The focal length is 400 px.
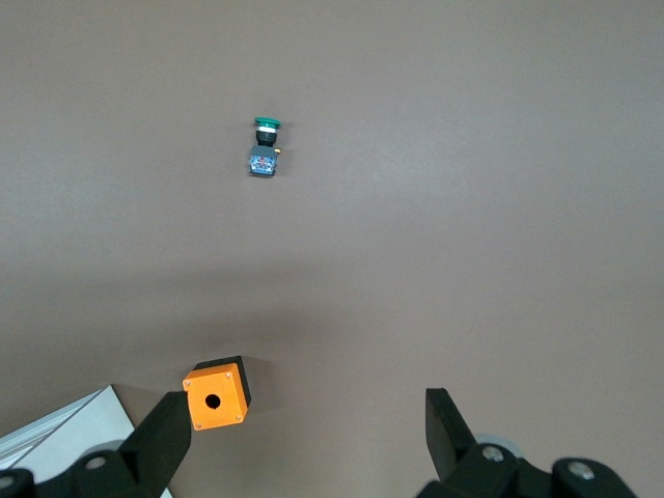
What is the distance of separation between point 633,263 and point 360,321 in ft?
1.407

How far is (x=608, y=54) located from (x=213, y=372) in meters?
0.733

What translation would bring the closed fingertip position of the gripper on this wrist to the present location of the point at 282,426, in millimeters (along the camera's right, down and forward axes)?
(-72, 223, 478)

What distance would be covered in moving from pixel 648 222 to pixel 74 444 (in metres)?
0.861

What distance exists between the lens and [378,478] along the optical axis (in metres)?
0.655

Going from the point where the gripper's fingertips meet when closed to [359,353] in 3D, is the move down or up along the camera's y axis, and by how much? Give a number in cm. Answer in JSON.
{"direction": "down", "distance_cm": 10.1}

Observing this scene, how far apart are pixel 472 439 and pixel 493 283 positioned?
540mm

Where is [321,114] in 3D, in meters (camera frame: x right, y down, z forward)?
(-0.020, -0.199, 0.586)

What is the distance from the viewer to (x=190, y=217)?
60.2 centimetres

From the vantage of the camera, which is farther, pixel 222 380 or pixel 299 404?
pixel 299 404

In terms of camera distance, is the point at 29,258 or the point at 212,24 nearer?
the point at 212,24

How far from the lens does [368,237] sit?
0.607 metres

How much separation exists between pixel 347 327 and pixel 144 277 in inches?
12.58

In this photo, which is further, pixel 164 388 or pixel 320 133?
pixel 164 388

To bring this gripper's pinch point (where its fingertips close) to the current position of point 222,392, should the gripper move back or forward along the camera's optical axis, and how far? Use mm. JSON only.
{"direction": "forward", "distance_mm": 403}

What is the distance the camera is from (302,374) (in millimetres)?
631

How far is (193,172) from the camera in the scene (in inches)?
23.42

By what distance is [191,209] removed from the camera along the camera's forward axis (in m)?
0.601

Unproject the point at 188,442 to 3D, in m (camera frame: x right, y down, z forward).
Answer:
(-0.056, 0.073, 0.152)

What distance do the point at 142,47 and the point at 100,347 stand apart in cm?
45.6

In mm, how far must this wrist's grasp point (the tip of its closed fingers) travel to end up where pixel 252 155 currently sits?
457

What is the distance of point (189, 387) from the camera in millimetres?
564

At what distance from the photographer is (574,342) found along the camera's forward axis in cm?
62.6

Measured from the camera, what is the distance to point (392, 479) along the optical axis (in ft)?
2.149

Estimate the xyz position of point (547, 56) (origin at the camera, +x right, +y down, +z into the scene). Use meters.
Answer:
(0.308, -0.281, 0.576)
